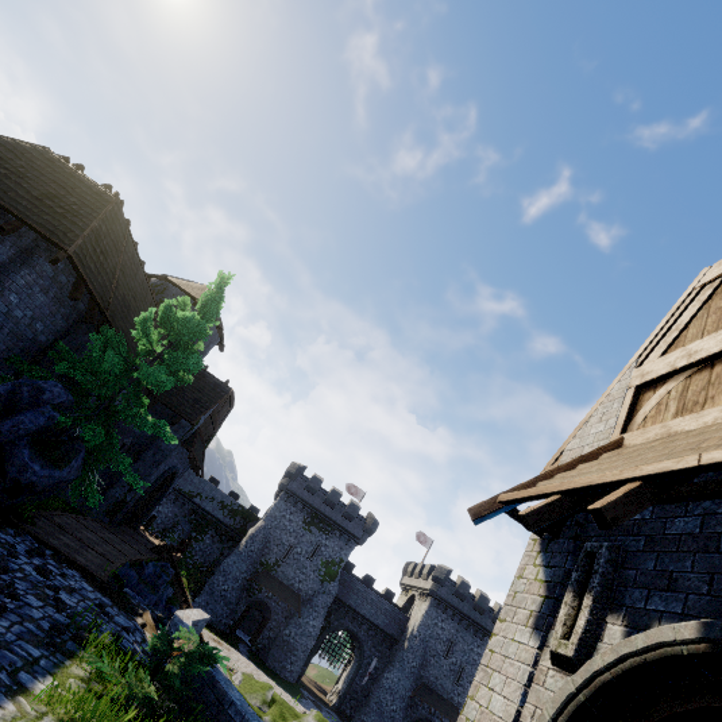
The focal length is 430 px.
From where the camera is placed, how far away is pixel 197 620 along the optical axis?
35.1 feet

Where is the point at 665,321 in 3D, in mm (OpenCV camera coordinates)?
(4451, -552, 6381)

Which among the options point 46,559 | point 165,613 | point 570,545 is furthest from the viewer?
point 165,613

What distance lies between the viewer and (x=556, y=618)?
4.56 meters

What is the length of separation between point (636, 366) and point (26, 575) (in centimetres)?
1149

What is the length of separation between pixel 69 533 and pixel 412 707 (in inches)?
1695

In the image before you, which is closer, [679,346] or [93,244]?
[679,346]

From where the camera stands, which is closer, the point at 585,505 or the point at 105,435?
the point at 585,505

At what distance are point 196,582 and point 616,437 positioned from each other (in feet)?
159

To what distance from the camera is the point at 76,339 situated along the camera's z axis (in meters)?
14.5

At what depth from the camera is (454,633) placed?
4512 centimetres

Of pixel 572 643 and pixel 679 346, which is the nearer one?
pixel 572 643

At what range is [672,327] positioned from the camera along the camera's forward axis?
20.5 ft

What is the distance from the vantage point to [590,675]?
3460 millimetres

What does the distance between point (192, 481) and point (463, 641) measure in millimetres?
34083

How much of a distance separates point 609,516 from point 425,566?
52.4 m

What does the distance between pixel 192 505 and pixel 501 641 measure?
156 feet

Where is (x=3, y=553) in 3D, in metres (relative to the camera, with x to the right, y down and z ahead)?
(-7.25, 3.93, 8.53)

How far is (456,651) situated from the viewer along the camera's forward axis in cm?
4450

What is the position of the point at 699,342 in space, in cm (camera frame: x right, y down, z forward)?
(420, -22, 541)

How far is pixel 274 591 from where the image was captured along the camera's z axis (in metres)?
41.8

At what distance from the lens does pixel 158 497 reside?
24.8 m

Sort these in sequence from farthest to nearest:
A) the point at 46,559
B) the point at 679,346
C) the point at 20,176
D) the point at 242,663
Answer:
the point at 242,663 > the point at 20,176 > the point at 46,559 > the point at 679,346
